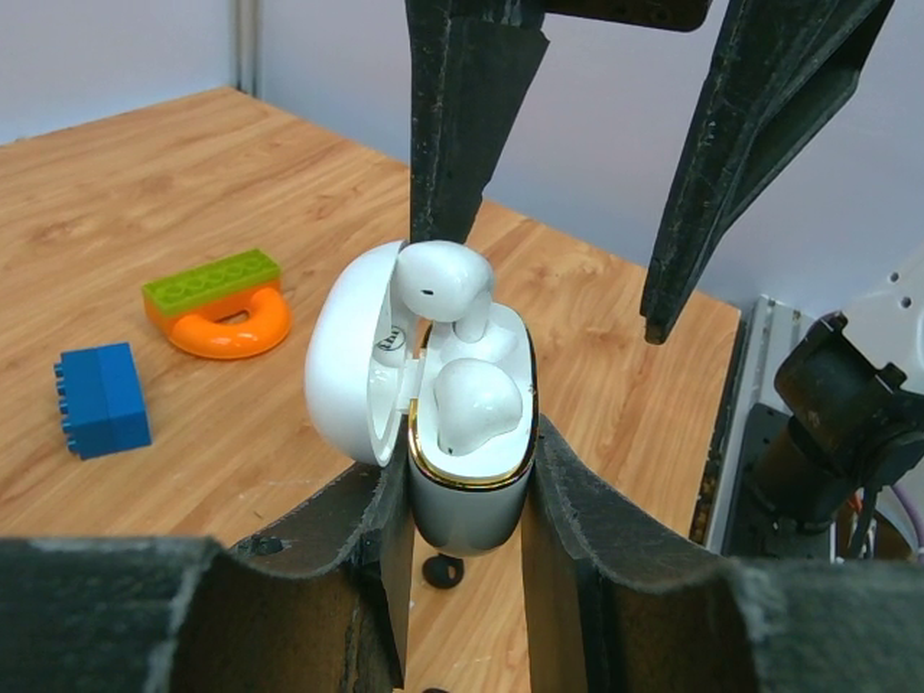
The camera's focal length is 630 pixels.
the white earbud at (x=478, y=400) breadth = 14 millimeters
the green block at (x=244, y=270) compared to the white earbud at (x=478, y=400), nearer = the white earbud
